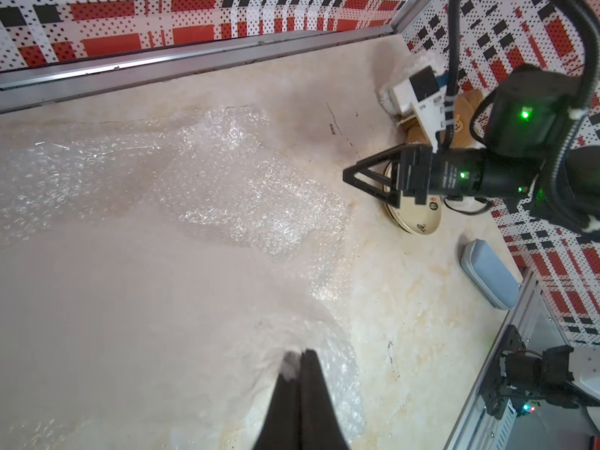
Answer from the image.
What is the distance between the spot at pixel (7,123) and the spot at pixel (452,435), measured point to point in millimeters? Tell me briefly. About 760 millimetres apart.
At what distance from the camera does the spot at pixel (452,420) appear in millimeters? Tell me briefly. 466 millimetres or so.
Is the spot at pixel (452,435) in excess of 660 millimetres from the lens? Yes or no? no
how far behind the spot at pixel (104,342), depth-wise, is the spot at pixel (321,360) in millimeters? Tell me briefly. The gap is 107 millimetres.
